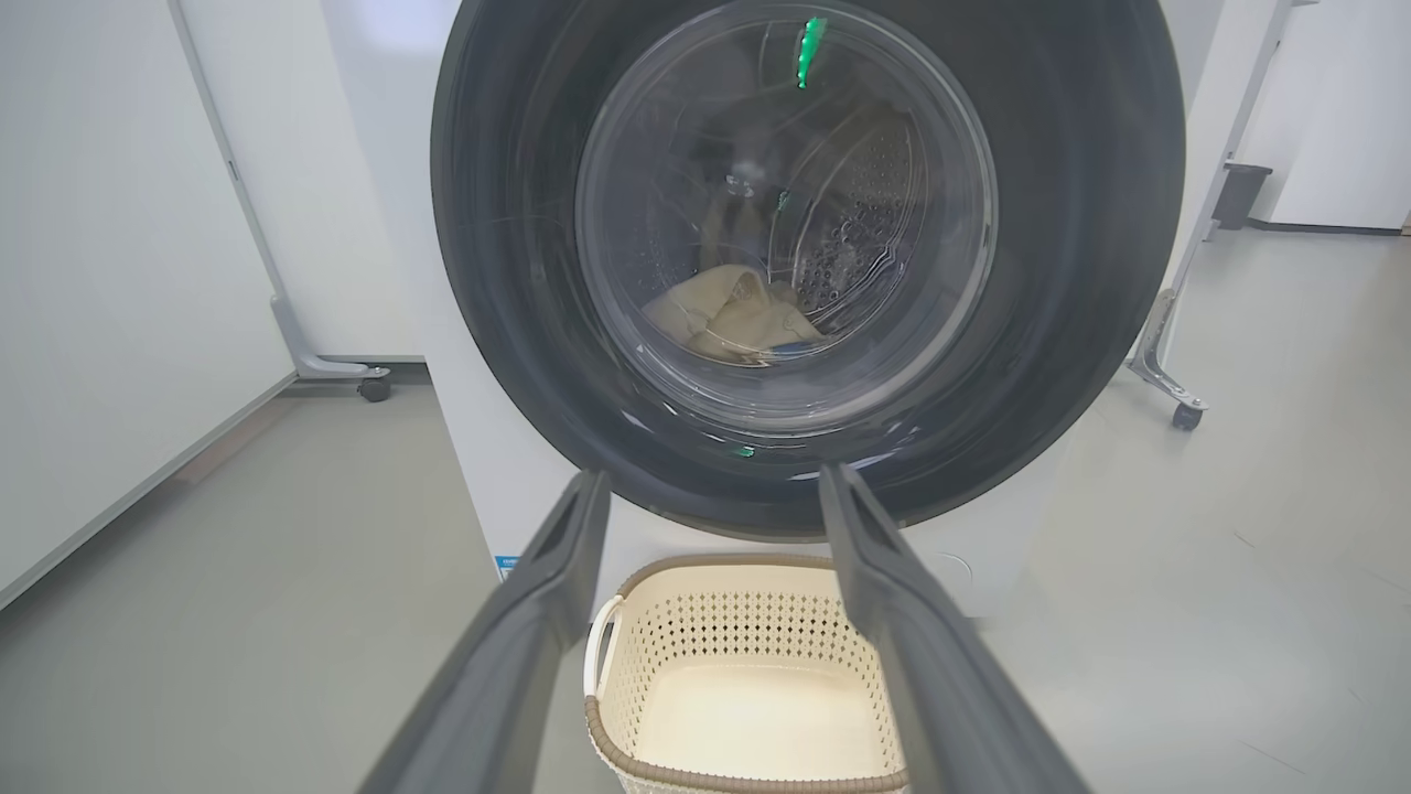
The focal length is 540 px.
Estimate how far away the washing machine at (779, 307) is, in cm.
40.8
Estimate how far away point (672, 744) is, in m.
0.525
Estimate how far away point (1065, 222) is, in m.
0.371
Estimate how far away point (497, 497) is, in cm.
58.5
